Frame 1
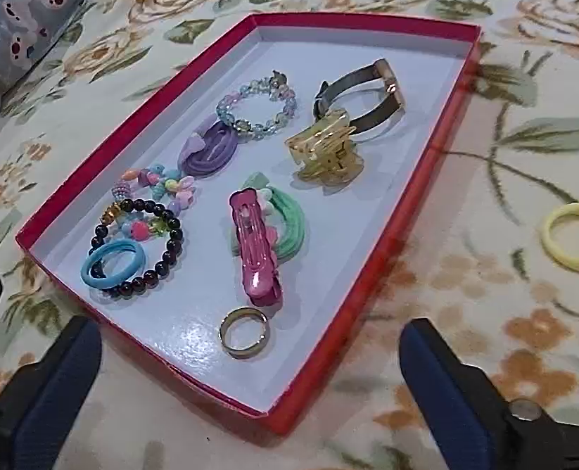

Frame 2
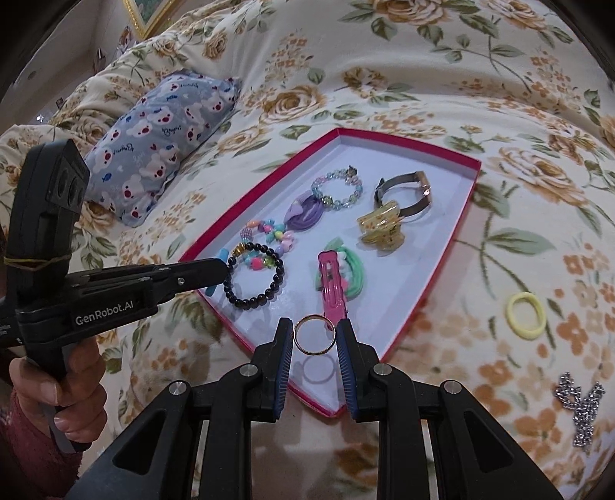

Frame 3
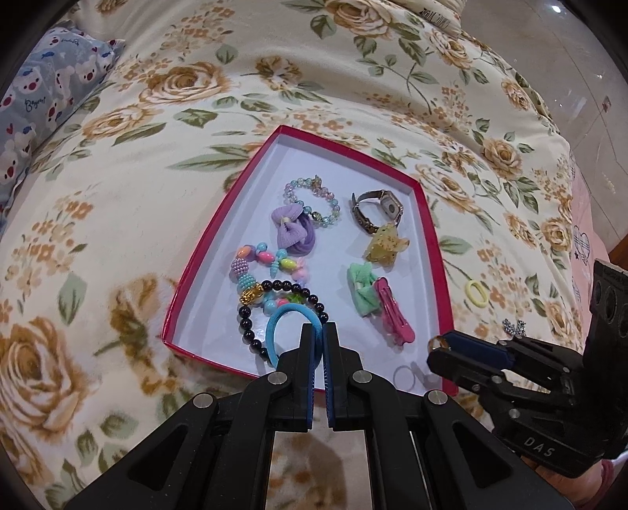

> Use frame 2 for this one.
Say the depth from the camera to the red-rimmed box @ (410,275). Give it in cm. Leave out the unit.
17.7
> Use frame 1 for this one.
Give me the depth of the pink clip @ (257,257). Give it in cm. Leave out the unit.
19.8
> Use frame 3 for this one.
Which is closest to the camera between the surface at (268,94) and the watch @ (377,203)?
watch @ (377,203)
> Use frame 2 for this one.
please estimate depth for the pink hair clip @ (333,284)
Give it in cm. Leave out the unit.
16.9
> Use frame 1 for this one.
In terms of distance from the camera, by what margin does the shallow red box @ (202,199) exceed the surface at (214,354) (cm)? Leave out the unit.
7.1
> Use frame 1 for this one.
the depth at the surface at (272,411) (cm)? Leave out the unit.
13.9
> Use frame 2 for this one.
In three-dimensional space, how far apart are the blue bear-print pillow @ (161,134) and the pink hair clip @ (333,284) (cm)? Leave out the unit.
61.3
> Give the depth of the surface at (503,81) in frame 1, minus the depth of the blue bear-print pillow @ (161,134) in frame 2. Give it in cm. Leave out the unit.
-20.1
